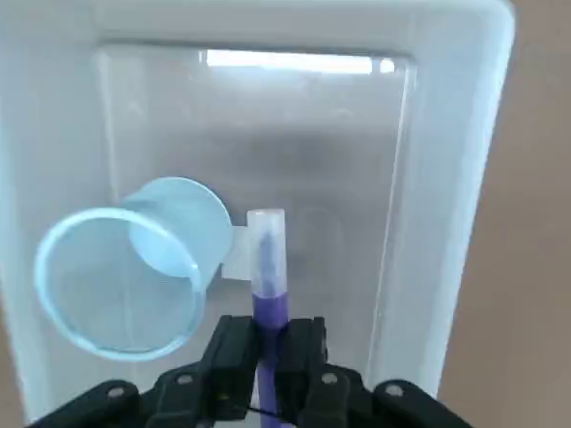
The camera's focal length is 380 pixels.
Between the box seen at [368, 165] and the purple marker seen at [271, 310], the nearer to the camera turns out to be the purple marker.
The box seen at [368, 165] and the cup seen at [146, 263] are 19.2 cm apart.
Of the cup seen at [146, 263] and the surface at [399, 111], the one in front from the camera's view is the surface at [399, 111].
